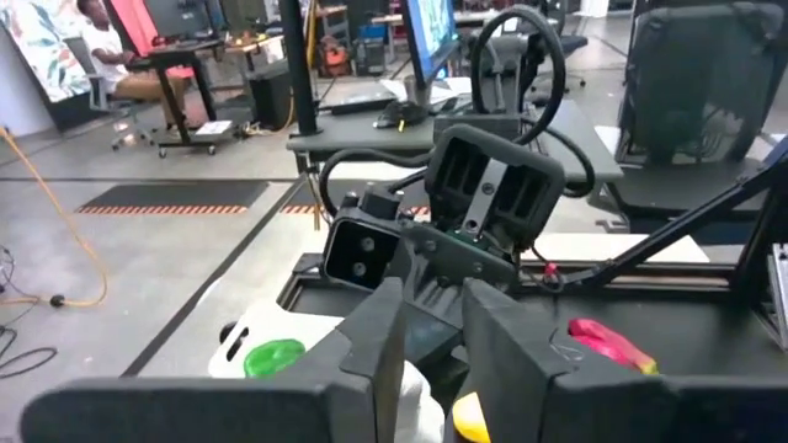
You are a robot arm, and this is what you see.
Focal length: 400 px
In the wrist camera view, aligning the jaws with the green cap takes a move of 16.3 centimeters to the left and 26.8 centimeters down.
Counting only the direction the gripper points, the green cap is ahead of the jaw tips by 32.2 centimeters.
